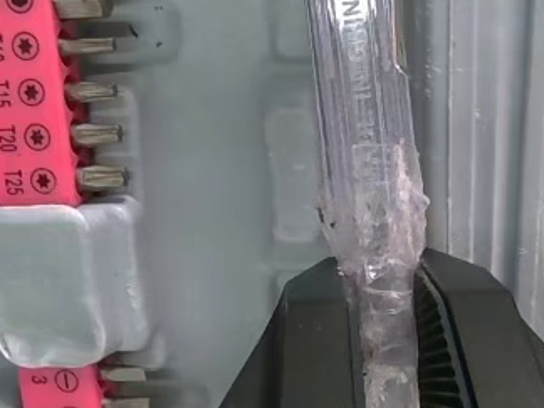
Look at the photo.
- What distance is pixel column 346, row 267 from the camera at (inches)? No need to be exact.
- 4 in
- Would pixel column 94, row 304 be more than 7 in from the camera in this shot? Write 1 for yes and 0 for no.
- 0
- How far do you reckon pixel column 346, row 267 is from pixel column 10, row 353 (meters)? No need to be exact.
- 0.07 m
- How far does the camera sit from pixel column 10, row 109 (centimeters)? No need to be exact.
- 12 cm
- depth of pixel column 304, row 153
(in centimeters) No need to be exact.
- 12 cm
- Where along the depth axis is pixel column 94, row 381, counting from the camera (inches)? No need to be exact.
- 5 in
